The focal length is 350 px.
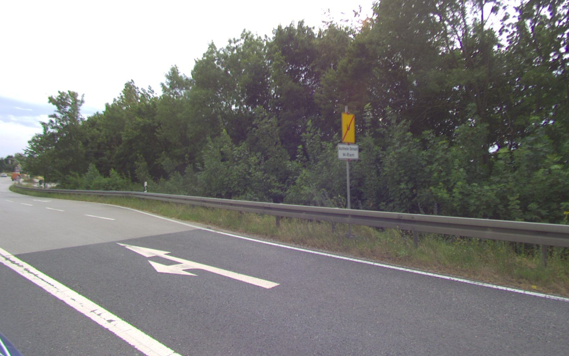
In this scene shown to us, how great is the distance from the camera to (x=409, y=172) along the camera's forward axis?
8999mm

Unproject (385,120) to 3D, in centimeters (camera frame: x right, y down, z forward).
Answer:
(433, -241, 1514)

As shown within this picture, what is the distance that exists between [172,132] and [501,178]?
81.6 ft

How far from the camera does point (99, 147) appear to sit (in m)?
44.2

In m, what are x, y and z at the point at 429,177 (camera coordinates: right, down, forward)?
(3.57, -0.01, 8.72)

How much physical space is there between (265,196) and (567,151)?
28.4ft

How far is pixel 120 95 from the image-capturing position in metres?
38.0

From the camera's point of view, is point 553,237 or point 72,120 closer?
point 553,237

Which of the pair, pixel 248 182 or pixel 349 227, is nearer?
pixel 349 227

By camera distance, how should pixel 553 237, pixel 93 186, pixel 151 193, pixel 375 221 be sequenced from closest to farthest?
1. pixel 553 237
2. pixel 375 221
3. pixel 151 193
4. pixel 93 186

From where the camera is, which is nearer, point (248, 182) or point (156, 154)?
point (248, 182)

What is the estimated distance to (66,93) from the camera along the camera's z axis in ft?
123

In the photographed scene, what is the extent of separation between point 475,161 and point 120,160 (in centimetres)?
3665

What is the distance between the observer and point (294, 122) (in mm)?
18171

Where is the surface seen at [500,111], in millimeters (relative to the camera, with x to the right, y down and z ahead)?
(12204, -3665, 19921)

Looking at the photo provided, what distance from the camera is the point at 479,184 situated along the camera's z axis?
848 centimetres

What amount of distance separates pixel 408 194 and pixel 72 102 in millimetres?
40023

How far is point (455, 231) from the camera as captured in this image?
19.1 ft

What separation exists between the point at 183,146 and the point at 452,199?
95.2 feet

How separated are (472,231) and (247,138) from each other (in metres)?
17.4

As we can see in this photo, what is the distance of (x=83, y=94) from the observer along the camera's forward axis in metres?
38.7

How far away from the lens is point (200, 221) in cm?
1160

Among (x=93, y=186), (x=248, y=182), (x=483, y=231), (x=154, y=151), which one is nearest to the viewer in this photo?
(x=483, y=231)
